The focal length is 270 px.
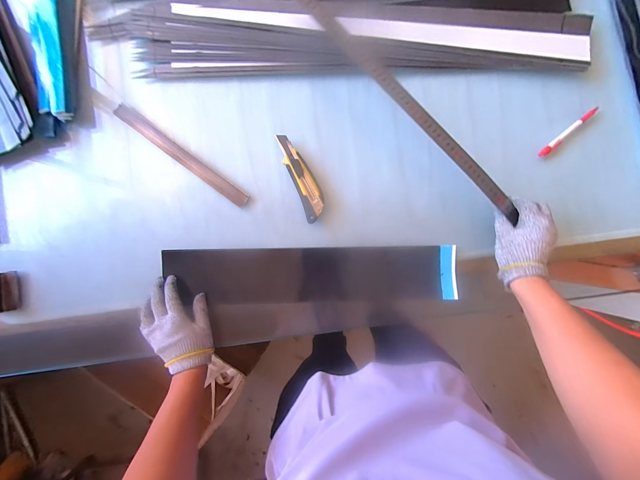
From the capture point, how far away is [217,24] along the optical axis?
1.708ft

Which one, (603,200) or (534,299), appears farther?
(603,200)

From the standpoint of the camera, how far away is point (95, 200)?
0.52 metres

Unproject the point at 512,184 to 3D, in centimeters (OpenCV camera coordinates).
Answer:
(35.2, -10.1, 49.8)

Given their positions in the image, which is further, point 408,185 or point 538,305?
point 408,185

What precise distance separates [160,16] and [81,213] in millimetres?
403

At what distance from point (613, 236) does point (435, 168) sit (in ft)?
1.13

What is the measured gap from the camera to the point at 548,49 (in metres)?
0.49

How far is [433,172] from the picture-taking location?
1.630 ft

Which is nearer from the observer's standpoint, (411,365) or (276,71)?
(411,365)

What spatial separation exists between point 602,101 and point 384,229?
458mm

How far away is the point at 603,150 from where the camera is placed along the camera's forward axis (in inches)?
19.45

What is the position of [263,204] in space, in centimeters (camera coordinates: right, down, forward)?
(-10.5, -6.5, 50.5)

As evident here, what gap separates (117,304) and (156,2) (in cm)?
58.7

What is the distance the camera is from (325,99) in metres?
0.52

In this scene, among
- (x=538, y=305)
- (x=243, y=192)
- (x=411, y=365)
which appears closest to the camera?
(x=538, y=305)

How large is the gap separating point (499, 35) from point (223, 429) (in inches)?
67.60

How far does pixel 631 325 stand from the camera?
2.509 ft

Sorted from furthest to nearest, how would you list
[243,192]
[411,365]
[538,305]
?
[243,192] → [411,365] → [538,305]

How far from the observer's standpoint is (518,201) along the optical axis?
0.43 meters

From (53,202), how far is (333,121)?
0.55 meters

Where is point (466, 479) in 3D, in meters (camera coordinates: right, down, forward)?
(0.100, 0.164, 0.186)

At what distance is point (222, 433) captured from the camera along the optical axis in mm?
1312
